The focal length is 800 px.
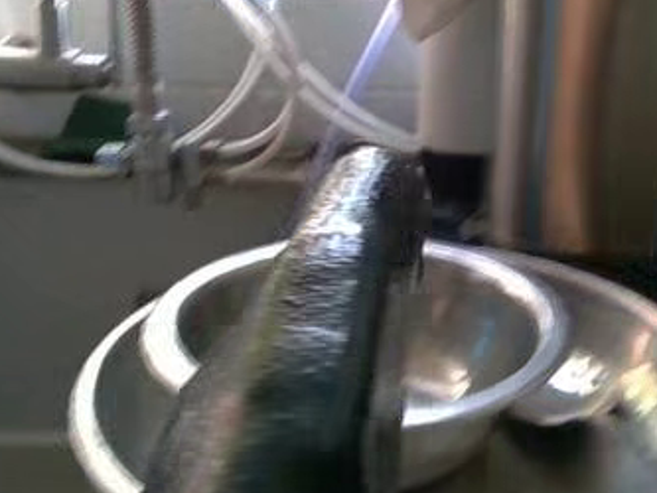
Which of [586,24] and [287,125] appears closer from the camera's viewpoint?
[586,24]

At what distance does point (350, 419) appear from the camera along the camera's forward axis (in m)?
0.059

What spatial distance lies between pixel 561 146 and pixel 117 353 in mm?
224

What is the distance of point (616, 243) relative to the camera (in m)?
0.379

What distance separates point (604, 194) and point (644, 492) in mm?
196

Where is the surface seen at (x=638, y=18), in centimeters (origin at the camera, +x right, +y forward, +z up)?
(14.2, 34.2, 10.5)

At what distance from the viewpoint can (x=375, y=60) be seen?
0.586m

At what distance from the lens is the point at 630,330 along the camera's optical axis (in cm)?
27.2

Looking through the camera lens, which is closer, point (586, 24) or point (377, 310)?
point (377, 310)

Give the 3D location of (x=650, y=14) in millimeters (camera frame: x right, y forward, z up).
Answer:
(148, 341, 106)

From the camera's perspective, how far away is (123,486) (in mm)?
192

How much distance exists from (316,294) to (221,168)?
437 mm

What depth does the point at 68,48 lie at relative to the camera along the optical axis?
0.603m

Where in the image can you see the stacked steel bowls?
(415, 363)

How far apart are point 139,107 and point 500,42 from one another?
21.8 cm

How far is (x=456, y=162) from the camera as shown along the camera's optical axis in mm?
515

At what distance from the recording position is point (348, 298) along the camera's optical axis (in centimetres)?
6.6

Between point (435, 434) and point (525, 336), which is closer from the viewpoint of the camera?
point (435, 434)
